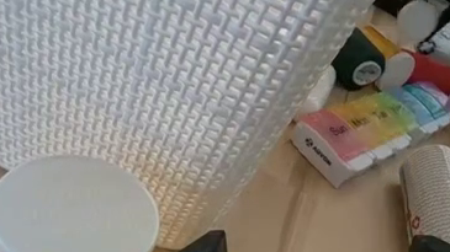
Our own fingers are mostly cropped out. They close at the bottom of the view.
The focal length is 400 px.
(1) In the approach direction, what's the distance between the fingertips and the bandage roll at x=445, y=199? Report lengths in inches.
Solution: 5.9 inches.
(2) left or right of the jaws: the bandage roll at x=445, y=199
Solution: Right.
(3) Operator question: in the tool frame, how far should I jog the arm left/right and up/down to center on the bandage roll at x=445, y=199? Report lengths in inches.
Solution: Right by 3.9 inches, then down by 1.9 inches.
